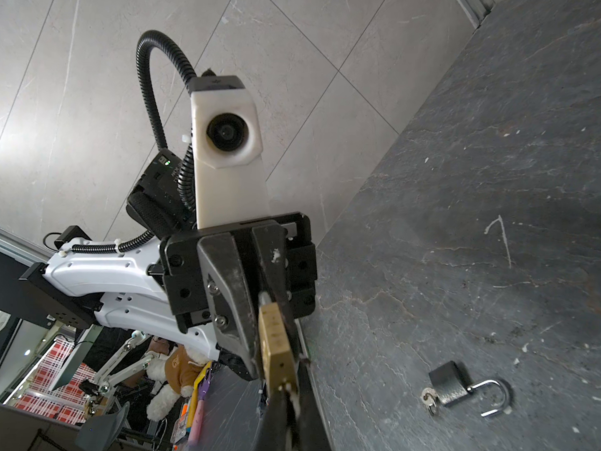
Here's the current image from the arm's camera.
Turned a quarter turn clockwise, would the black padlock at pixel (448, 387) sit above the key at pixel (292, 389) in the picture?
No.
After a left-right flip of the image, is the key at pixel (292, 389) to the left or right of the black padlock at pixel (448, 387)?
Right.
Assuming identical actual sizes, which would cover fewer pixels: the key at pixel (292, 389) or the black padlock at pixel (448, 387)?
The black padlock.
